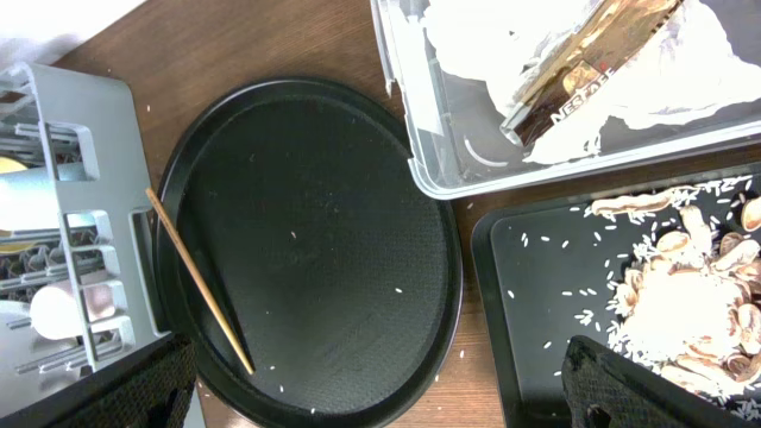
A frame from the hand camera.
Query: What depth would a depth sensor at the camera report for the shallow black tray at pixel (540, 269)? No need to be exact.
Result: 30cm
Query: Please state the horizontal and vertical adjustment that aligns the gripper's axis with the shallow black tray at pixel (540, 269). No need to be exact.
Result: 13cm to the right and 9cm down
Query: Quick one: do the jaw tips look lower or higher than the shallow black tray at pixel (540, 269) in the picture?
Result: lower
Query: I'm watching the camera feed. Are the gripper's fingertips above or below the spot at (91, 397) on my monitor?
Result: above
